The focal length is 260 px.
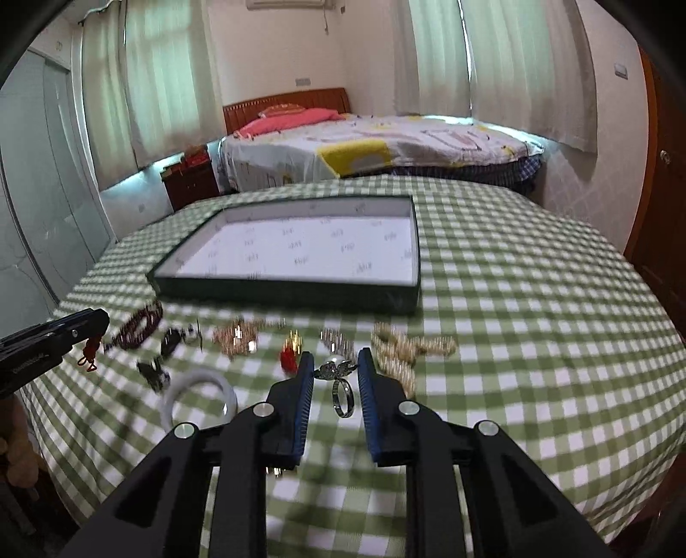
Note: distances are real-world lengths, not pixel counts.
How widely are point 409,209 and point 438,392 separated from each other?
10.94 inches

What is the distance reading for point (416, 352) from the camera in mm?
190

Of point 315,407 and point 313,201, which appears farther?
point 313,201

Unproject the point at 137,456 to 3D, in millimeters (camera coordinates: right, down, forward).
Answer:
(-157, 128, 134)

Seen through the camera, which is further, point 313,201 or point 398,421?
point 313,201

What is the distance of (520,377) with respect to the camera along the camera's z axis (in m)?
0.15

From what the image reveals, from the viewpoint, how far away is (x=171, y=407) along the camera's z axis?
171mm

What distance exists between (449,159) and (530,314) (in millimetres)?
782

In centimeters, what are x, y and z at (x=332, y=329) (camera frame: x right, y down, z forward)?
(-0.2, 2.9, 22.3)

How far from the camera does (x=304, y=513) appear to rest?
0.11m

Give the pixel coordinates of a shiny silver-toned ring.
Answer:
(343, 396)

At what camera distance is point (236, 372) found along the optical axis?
198mm

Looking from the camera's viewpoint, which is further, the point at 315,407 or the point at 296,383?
the point at 315,407

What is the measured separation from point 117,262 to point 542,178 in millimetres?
1996

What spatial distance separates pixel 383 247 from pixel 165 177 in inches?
86.59

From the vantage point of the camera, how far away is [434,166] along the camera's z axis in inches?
29.66

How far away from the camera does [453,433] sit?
0.07 metres

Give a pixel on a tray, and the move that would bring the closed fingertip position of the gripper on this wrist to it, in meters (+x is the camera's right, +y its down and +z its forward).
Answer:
(291,292), offset (-0.039, -0.039, 0.106)

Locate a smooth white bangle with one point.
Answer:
(199, 396)

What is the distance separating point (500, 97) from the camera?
1009 millimetres
